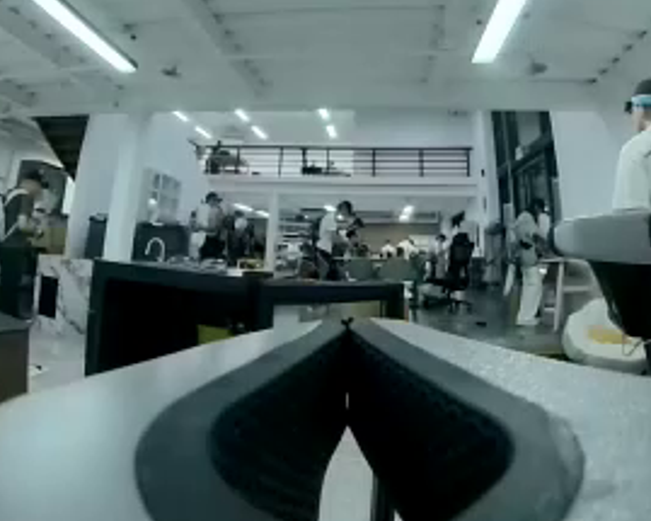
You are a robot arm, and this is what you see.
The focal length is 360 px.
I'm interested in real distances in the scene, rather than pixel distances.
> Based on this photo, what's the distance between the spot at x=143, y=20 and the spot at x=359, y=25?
approx. 195 cm
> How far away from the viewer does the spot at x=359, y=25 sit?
approx. 257 cm
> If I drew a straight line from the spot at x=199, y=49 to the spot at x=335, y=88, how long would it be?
approx. 154 cm
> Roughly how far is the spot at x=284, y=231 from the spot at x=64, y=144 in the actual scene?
approx. 358 cm
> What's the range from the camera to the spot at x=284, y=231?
approx. 497 cm
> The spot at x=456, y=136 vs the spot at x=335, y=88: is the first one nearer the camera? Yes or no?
no
